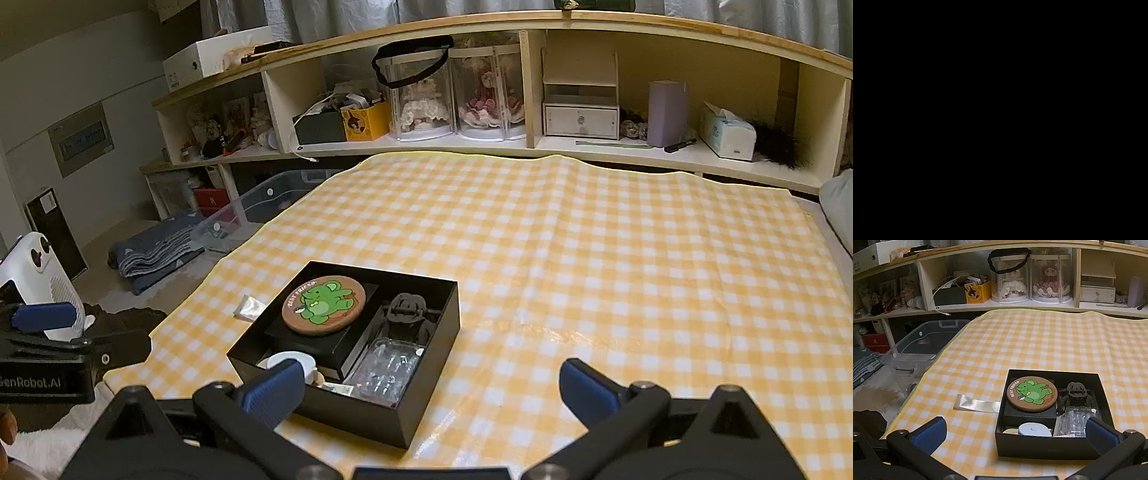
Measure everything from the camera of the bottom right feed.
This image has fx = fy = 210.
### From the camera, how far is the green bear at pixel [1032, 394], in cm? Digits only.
39.4

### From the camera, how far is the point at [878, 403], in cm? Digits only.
80.8

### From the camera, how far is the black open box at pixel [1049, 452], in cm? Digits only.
31.7

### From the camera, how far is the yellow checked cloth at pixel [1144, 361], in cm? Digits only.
53.3

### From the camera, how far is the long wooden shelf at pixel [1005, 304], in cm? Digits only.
90.9

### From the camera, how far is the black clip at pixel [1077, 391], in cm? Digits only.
40.7

